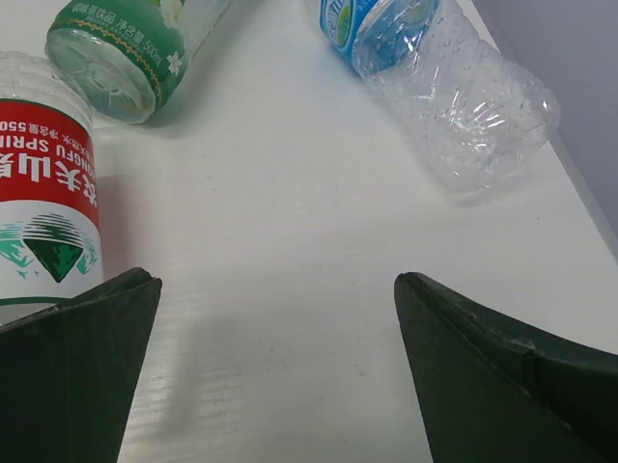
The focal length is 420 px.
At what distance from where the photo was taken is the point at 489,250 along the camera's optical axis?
232mm

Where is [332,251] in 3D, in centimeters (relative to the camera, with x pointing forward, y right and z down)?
(21.9, 1.2, 1.0)

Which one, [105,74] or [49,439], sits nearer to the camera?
[49,439]

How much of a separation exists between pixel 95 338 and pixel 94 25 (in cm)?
15.9

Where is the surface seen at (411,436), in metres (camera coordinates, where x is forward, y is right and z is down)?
(0.182, 0.044, 0.089)

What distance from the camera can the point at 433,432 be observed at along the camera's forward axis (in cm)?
11.7

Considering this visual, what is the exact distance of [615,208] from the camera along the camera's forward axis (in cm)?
26.2

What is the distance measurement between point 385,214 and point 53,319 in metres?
0.18

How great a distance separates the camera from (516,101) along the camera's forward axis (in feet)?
0.74

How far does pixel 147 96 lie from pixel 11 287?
0.400 feet

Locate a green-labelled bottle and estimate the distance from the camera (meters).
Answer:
[131, 43], 0.195 meters

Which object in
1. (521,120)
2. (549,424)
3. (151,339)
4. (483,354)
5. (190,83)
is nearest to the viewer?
(549,424)

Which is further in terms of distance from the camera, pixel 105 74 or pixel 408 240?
pixel 408 240

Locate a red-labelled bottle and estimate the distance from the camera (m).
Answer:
(11, 203), 0.143 m

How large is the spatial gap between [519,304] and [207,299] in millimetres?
158

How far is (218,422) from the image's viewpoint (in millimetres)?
174

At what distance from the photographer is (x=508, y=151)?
0.23 m

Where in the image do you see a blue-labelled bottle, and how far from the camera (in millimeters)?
(446,72), 236 millimeters

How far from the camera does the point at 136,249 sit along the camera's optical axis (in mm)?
205

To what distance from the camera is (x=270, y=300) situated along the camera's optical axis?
0.664 feet
